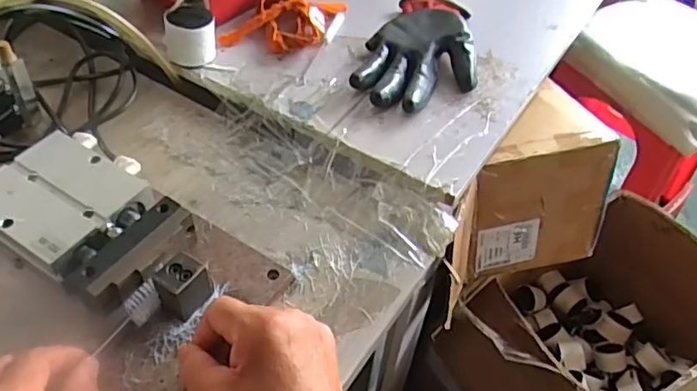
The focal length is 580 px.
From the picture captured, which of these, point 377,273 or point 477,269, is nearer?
point 377,273

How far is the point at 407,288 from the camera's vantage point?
1.535 feet

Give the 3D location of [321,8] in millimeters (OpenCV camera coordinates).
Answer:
(-32, -224, 701)

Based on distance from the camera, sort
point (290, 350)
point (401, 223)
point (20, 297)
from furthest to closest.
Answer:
point (401, 223)
point (20, 297)
point (290, 350)

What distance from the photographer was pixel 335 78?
2.042ft

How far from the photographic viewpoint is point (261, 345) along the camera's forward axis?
345mm

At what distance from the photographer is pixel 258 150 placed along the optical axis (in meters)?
0.564

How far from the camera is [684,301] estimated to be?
100.6 cm

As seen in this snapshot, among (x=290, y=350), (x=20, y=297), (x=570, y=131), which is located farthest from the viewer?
(x=570, y=131)

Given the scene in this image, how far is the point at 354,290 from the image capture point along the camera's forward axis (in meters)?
0.465

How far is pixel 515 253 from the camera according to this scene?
0.847m

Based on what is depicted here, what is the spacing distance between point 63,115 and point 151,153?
108mm

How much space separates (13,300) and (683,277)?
3.294 ft

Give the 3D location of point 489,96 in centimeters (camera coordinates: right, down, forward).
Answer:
(14.8, -10.3, 61.4)

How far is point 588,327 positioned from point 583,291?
0.072 metres

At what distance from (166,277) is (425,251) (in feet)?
0.692

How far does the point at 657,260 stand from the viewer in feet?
3.399

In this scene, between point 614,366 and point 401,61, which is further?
point 614,366

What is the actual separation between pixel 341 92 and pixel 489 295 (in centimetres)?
46.8

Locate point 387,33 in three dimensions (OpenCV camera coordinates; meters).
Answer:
(0.042, -0.176, 0.640)

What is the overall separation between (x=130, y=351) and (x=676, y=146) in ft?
3.360

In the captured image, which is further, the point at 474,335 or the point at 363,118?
the point at 474,335

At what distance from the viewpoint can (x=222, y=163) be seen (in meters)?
0.557
